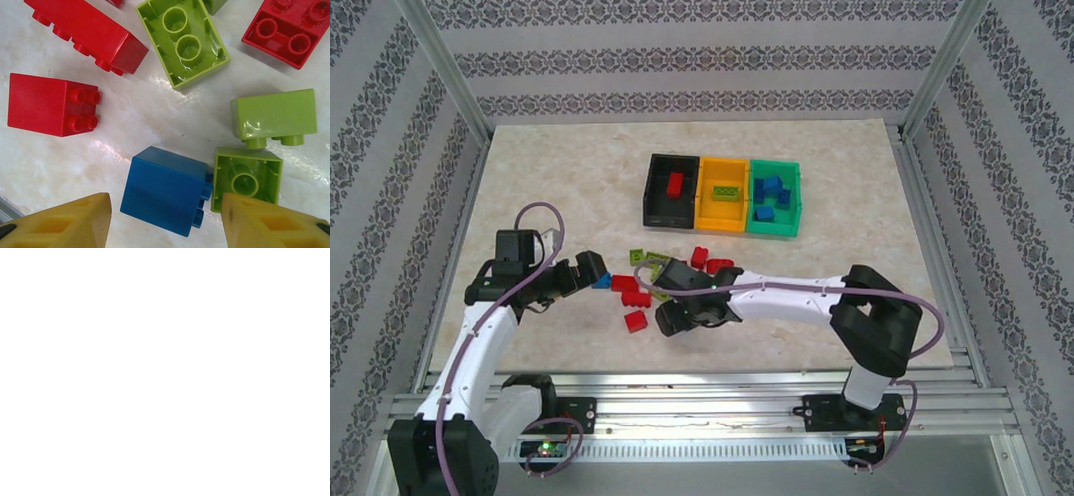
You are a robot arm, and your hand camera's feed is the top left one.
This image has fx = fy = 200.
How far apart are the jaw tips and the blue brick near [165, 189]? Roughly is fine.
It measures 1 cm.

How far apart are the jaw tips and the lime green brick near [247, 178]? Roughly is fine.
It measures 5 cm.

